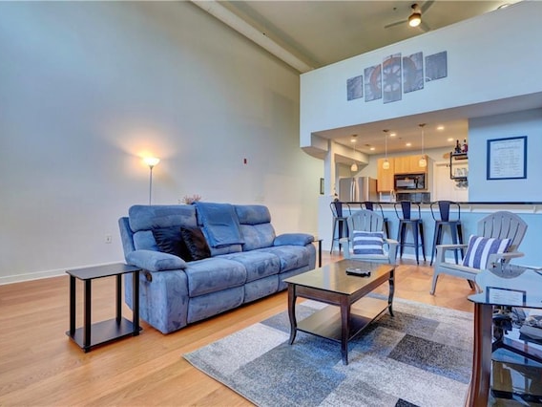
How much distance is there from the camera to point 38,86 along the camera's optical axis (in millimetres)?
3617

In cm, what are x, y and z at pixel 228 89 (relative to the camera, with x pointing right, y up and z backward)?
(-90, 242, -605)

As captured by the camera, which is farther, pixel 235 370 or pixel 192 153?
pixel 192 153

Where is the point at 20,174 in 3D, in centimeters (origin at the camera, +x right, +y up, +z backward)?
(-310, 36, -351)

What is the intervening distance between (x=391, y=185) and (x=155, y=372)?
743cm

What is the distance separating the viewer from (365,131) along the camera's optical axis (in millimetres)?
5665

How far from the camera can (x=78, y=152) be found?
13.0 feet

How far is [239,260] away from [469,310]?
7.24 feet

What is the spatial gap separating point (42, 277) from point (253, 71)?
5601 millimetres

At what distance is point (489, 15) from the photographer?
398cm

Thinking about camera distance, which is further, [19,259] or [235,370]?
[19,259]

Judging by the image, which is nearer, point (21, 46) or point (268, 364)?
point (268, 364)

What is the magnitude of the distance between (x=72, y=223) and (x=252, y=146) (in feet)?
12.8

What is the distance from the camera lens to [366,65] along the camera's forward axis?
5015 mm

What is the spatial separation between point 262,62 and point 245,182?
116 inches

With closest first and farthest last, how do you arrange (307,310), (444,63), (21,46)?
(307,310)
(21,46)
(444,63)

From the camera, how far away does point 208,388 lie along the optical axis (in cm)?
156

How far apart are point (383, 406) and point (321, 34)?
22.1ft

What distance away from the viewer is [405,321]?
2.45m

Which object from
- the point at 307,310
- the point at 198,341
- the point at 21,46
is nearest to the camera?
the point at 198,341

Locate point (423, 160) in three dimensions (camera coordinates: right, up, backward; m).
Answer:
(3.19, 0.89, -6.01)

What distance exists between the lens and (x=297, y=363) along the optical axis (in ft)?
5.92

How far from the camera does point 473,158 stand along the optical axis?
191 inches
